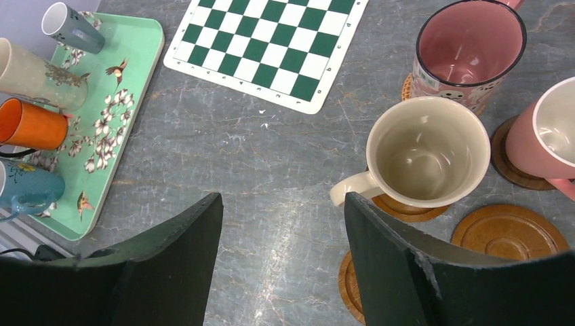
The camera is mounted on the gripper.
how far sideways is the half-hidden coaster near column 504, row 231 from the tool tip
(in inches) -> right 9.6 inches
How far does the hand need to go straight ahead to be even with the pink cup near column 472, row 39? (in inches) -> 8.2 inches
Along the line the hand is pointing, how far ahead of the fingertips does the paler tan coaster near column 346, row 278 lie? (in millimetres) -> 41 millimetres
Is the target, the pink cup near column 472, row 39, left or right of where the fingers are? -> right
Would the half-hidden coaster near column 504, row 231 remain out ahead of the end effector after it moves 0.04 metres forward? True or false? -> true
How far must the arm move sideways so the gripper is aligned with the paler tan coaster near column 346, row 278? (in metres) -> right 0.077 metres
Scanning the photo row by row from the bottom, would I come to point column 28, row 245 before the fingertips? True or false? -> true
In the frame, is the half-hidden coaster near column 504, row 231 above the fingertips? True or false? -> false
